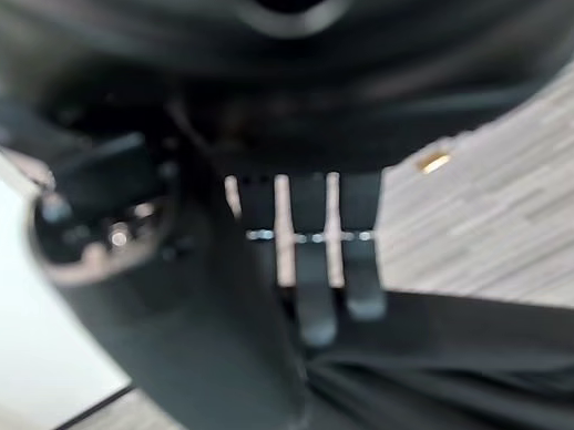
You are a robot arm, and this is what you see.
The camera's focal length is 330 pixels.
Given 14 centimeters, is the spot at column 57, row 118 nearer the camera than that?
yes

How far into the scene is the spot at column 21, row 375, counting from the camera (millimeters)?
around 1470 millimeters

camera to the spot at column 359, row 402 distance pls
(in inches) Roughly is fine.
around 5 inches

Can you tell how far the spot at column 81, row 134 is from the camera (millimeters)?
around 67 millimeters

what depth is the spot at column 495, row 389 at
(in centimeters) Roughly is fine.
around 11 centimeters

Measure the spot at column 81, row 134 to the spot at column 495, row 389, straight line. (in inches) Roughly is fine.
around 6 inches

